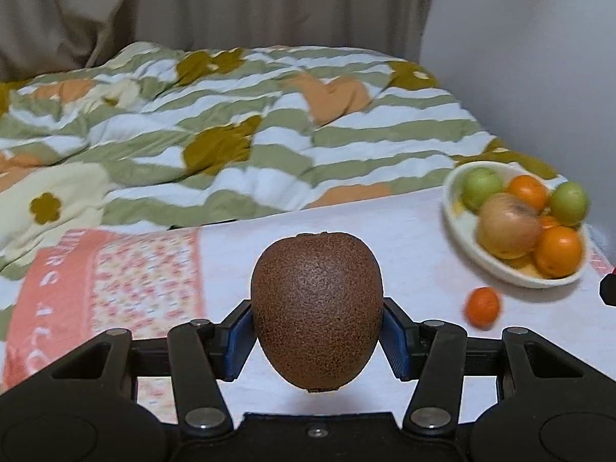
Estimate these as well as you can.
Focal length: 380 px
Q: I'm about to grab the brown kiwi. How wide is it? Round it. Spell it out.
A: Five centimetres.
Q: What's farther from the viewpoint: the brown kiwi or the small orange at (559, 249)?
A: The small orange.
